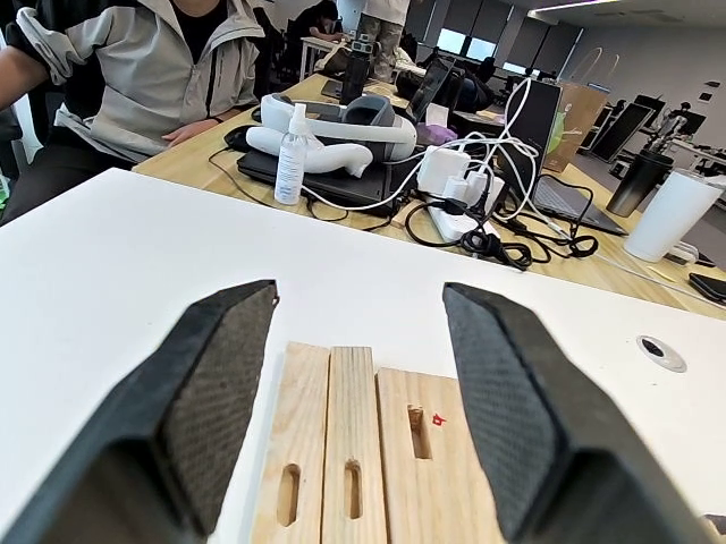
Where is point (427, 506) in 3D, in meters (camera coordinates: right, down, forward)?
(0.038, 0.128, 0.196)

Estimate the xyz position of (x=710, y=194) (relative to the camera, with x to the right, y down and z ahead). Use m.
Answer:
(0.615, -0.152, 0.598)

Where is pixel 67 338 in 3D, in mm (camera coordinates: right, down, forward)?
(-222, 44, 261)

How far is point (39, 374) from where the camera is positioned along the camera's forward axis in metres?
0.233

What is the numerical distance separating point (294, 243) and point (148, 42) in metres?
0.683

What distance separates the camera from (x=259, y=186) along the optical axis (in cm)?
55.8

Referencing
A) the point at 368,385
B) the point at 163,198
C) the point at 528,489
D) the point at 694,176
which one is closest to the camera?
the point at 528,489

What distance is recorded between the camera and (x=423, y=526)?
188mm

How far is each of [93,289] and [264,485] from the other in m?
0.242

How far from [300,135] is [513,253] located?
1.239 ft

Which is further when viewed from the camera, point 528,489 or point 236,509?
point 236,509

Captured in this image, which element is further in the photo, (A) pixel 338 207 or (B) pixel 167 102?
(B) pixel 167 102

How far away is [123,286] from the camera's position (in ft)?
1.041

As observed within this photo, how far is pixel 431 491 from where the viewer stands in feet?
0.666

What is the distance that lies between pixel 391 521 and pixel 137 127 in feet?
3.213

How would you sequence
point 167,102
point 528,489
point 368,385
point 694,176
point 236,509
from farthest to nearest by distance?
point 167,102
point 694,176
point 368,385
point 236,509
point 528,489

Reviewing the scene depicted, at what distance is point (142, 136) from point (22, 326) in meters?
0.732

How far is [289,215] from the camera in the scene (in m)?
0.493

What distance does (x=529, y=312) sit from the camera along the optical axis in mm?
72

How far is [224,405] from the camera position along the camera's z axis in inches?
2.69

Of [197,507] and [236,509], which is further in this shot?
[236,509]

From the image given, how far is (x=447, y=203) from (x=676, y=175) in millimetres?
437

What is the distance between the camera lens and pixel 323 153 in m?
0.552
